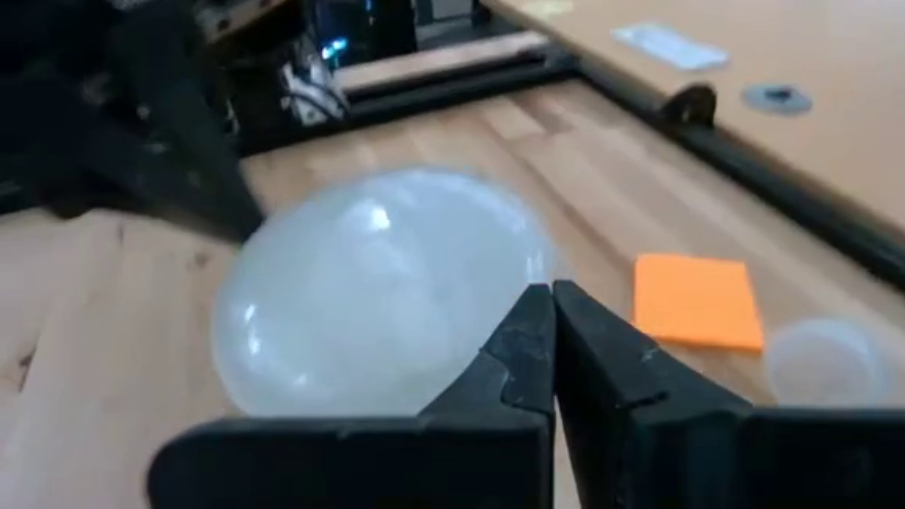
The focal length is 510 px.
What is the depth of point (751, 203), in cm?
42.9
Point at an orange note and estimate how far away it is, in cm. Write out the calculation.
Position in the image: (695, 302)
Edges: (635, 294), (757, 307)
Apparent size = √((757 - 635)² + (307 - 294)²) = 123 px
True size ≈ 7.7 cm
Distance = focal length · true size / apparent size = 510 · 7.7 / 123 = 31.9 cm
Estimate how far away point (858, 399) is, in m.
0.25
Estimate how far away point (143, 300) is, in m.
0.36
